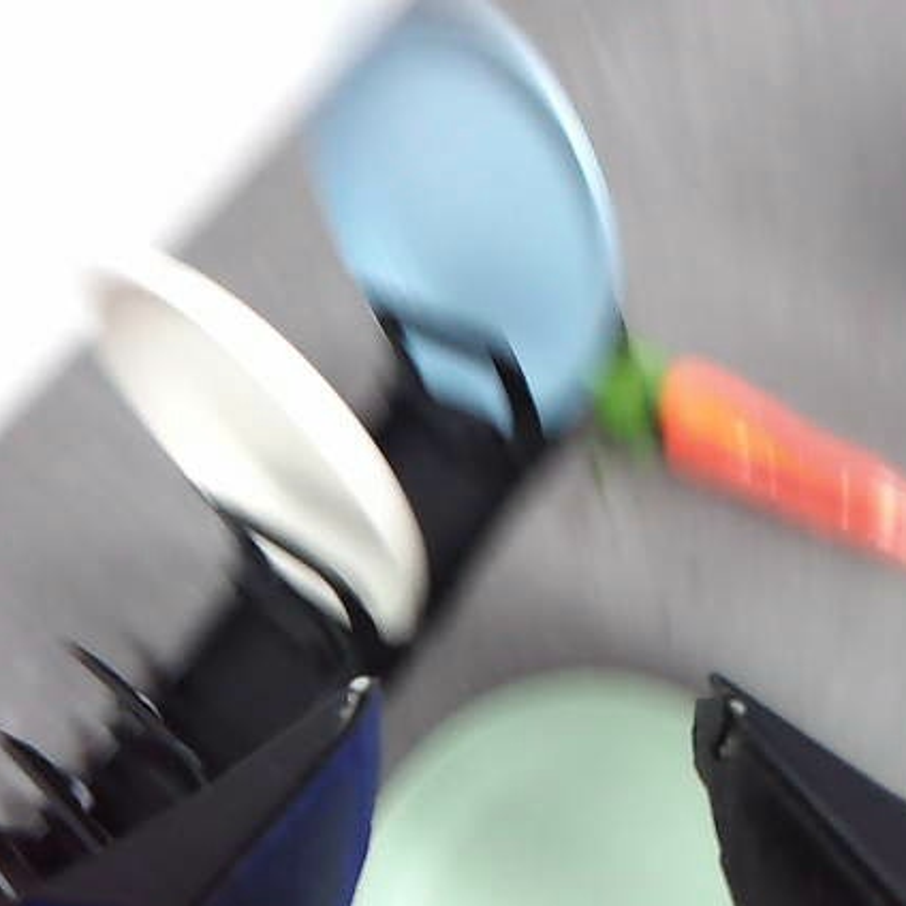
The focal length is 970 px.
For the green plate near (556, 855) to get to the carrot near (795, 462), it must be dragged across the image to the right.
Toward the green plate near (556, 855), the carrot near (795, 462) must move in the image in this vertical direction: down.
